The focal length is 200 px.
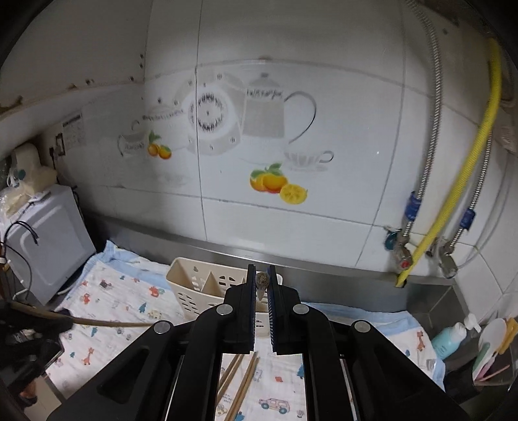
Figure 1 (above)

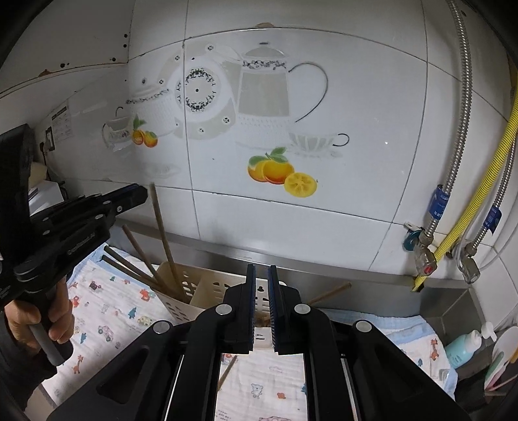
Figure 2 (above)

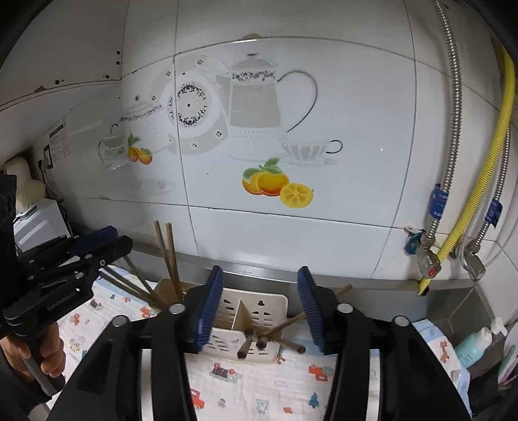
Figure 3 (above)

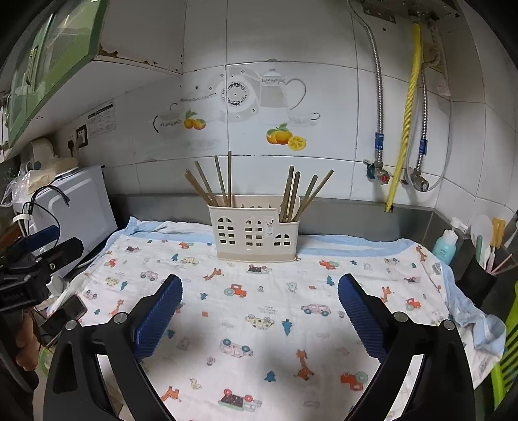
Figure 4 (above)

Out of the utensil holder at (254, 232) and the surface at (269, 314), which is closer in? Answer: the surface at (269, 314)
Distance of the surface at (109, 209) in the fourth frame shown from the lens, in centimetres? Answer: 54.5 centimeters
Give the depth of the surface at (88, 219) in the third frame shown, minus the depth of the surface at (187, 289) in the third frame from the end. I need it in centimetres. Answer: 12.8 centimeters
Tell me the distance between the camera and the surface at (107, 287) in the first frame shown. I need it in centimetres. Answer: 40.2 centimeters
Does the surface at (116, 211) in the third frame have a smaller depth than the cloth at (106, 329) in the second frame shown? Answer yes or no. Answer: no
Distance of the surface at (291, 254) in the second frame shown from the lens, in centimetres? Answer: 34.6 centimeters
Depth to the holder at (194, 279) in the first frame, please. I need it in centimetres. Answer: 36.5 centimeters
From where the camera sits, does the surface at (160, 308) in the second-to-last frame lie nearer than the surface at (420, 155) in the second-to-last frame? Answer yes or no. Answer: no
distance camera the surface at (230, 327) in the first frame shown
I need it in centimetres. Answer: 7.1 centimeters
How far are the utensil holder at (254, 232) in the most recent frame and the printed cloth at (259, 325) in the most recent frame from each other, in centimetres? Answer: 19.3 centimeters
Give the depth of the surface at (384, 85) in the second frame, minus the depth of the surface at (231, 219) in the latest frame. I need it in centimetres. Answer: -24.4 centimeters
